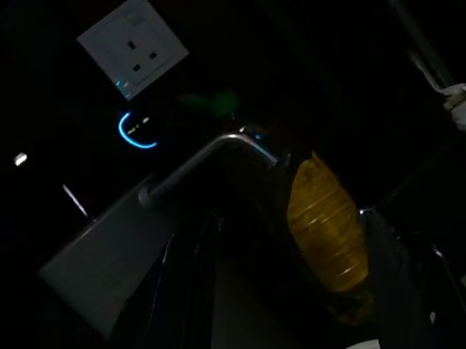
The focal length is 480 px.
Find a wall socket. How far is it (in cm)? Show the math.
Position in the image: (133, 46)
Opposite edges: (108, 14), (158, 77)
Size in pixels = √((158 − 108)² + (77 − 14)²) = 80 px
Physical size ≈ 8.2 cm
Depth = focal length × physical size ÷ size in pixels = 480 × 8.2 ÷ 80 = 49.2 cm
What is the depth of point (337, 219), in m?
0.47
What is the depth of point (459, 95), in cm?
49.6
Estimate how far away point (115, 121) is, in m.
0.50
